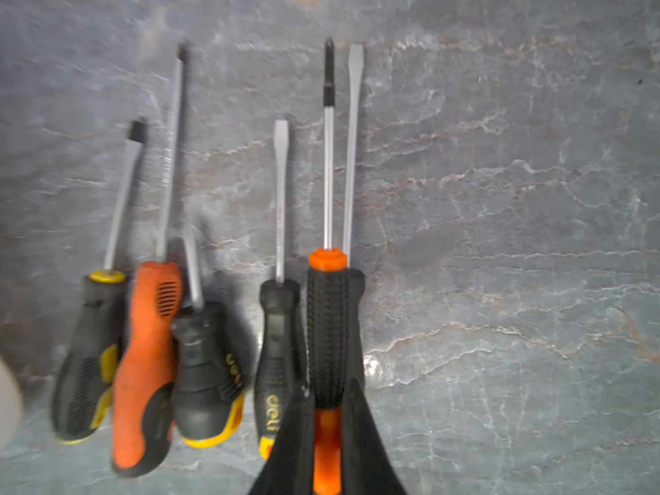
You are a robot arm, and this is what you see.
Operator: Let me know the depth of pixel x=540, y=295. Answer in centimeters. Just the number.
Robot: 15.3
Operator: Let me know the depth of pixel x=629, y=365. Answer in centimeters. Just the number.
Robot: 16.0
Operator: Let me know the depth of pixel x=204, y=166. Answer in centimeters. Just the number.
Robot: 14.1
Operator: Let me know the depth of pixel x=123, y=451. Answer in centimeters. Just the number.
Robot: 13.1
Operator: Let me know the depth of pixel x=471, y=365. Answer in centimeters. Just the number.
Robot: 15.9
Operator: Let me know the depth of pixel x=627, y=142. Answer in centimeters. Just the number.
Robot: 14.1
